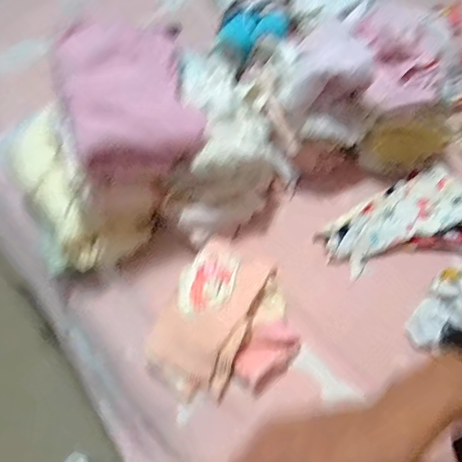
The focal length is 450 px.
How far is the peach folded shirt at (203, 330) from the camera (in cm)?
56.1
